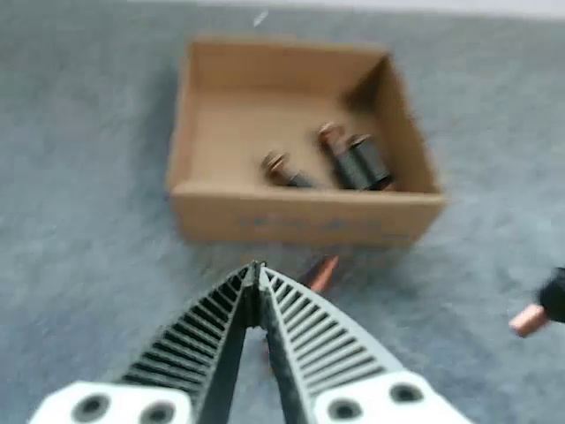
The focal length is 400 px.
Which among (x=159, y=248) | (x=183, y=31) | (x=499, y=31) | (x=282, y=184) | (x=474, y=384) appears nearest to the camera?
(x=474, y=384)

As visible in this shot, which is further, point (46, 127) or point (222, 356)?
point (46, 127)

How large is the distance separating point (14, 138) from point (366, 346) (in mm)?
291

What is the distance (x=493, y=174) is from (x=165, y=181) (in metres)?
0.244

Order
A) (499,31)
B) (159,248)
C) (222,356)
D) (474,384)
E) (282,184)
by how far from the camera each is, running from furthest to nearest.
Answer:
(499,31) > (282,184) > (159,248) > (474,384) > (222,356)

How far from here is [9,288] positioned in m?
0.215

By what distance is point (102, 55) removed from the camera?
34.7cm

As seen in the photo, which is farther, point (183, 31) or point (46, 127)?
point (183, 31)

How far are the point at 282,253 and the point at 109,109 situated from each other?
0.588 feet

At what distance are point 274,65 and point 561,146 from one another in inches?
9.86

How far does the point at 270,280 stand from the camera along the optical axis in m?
0.126

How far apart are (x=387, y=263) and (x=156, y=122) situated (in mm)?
198

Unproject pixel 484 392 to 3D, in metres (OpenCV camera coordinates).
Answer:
(0.105, 0.094, 0.208)

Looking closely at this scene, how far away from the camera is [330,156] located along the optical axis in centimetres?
28.9

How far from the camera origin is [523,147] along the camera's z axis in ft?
1.086

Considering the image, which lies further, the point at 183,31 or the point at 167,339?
the point at 183,31

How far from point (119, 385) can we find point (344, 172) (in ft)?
0.703

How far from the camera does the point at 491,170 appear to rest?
31.0cm

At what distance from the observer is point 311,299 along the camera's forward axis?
0.110 metres

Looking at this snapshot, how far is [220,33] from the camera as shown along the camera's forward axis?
38.6 cm

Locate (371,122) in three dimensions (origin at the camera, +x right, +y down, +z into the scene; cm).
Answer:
(7.1, -7.2, 31.9)

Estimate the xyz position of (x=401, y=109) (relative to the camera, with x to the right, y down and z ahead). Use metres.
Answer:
(0.081, -0.070, 0.274)

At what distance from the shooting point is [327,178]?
0.283 metres
